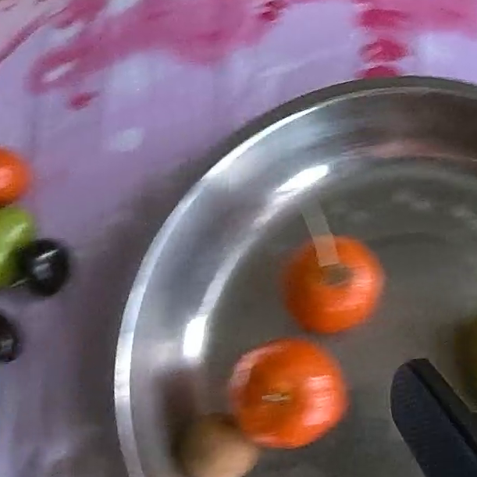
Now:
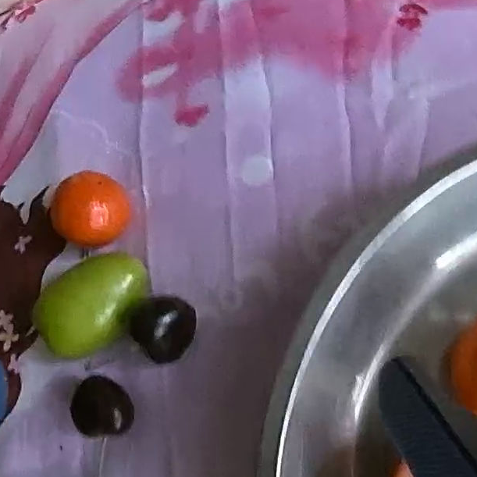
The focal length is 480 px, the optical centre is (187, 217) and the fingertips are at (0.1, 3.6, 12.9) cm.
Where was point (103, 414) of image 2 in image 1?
out of view
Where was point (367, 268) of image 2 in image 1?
[199, 201]
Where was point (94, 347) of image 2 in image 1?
out of view
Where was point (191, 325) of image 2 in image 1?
[66, 261]
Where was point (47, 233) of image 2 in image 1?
out of view
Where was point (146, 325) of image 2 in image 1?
[30, 263]
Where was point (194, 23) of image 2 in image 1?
[93, 28]
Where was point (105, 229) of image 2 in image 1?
[2, 190]
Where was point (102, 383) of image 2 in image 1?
out of view
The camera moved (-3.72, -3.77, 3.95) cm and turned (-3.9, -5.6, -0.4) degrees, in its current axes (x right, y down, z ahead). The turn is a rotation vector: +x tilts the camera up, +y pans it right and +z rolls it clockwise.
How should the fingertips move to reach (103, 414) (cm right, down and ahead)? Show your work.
In image 1: out of view, so can't triangulate
Depth by eye ≈ 18.3 cm
Right of the camera ≈ -3.5 cm
Down from the camera ≈ 8.1 cm
From the fingertips = (right, down, depth) - fingertips = (-3.5, 8.1, 18.3) - (0.1, 3.6, 12.9) = (-3.6, 4.5, 5.4) cm
Between the fingers? no
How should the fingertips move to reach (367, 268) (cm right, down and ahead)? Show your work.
In image 1: (199, 201)
Lens distortion: too large to triangulate
Depth by eye ≈ 15.5 cm
Right of the camera ≈ 6.1 cm
Down from the camera ≈ 1.7 cm
From the fingertips = (right, down, depth) - fingertips = (6.1, 1.7, 15.5) - (0.1, 3.6, 12.9) = (6.0, -1.9, 2.6) cm
Between the fingers? no
